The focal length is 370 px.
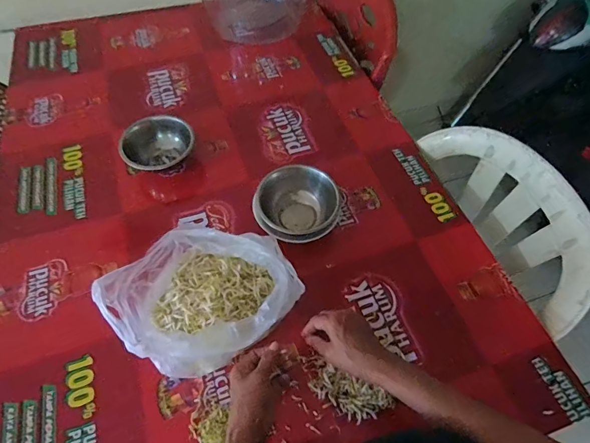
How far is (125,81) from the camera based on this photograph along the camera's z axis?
88.1 cm

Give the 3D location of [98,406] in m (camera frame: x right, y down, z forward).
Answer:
(-0.266, 0.251, 0.496)

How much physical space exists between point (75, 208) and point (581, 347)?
182.3 cm

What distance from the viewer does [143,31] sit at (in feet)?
3.275

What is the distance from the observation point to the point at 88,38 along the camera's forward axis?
0.979 metres

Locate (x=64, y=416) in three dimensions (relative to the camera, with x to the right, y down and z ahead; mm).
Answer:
(-306, 259, 486)

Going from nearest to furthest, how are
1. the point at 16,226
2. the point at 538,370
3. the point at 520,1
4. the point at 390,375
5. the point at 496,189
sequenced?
the point at 390,375
the point at 538,370
the point at 16,226
the point at 496,189
the point at 520,1

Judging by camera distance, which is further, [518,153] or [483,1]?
[483,1]

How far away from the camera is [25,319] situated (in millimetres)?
551

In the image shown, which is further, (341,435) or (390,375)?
(341,435)

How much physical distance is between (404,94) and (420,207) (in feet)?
5.000

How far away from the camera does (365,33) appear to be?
1.010 meters

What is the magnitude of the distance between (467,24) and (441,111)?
0.418m

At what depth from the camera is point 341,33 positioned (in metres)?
1.074

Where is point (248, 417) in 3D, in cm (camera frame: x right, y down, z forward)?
(-5.1, 21.7, 40.3)

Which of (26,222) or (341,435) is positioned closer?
(341,435)

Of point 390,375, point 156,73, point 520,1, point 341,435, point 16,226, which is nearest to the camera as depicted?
point 390,375

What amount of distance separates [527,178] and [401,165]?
8.71 inches

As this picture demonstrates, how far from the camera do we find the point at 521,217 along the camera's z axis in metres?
0.662

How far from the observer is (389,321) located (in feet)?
1.849

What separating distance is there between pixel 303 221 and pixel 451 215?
27.2cm

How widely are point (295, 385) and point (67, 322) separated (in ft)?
1.171

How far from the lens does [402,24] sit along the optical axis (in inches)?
73.34
